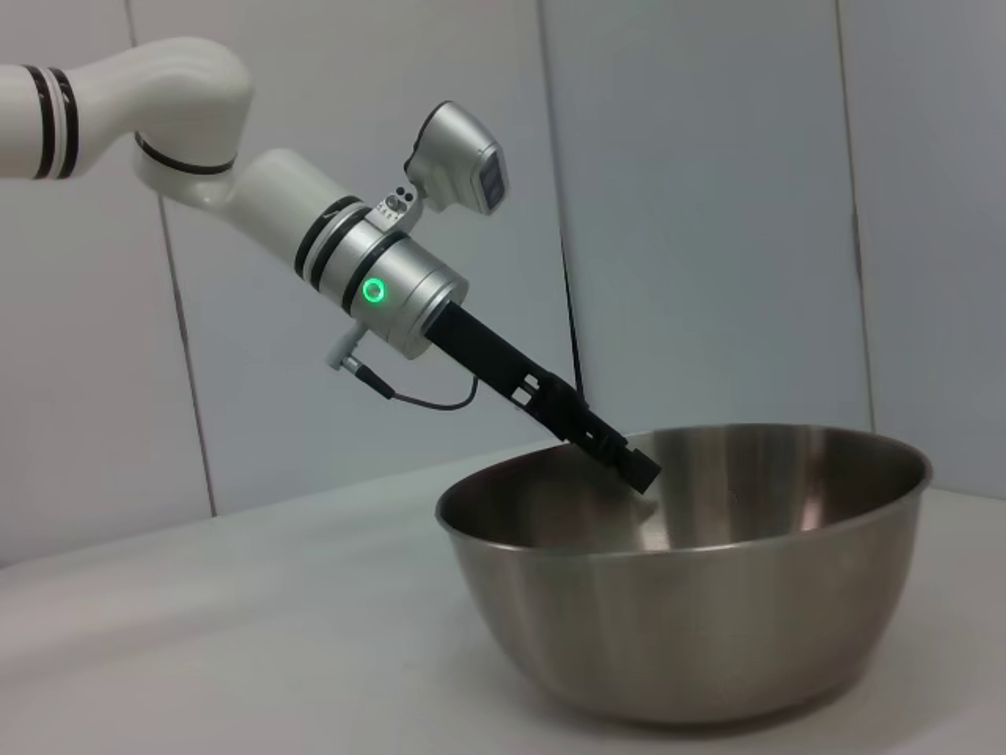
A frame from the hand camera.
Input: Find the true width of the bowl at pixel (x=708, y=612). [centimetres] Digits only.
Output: 17.5
